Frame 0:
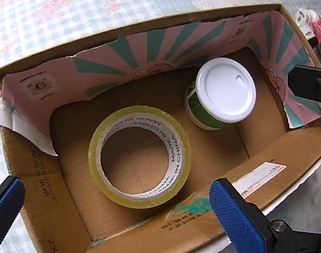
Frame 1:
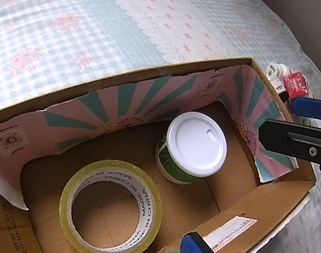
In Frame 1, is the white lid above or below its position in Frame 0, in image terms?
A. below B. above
A
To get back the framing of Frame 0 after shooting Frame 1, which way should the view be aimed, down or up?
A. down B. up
A
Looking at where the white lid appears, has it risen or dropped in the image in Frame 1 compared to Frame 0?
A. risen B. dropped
B
